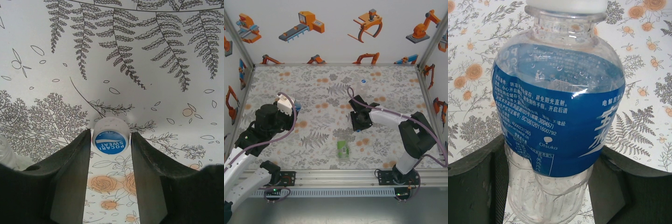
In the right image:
Q1. Does the camera see pixel (613, 173) from a shorter distance than pixel (492, 22)?
[A] Yes
[B] No
A1. A

Q2. How far from the shiny blue label at (585, 107) is the bottle at (555, 116)?
A2. 1.3 cm

Q3. Are the camera and the bottle at (555, 116) separated by more than 10 cm?
[A] Yes
[B] No
A3. B

Q4. does the shiny blue label at (585, 107) sit further than 3.2 cm away from the lens
[A] Yes
[B] No
A4. A

Q5. I'd like to know which is nearer the camera: pixel (508, 109) or pixel (634, 46).
[A] pixel (634, 46)
[B] pixel (508, 109)
A5. B

Q6. does pixel (532, 116) exceed 16 cm in distance from the camera
[A] No
[B] Yes
A6. A

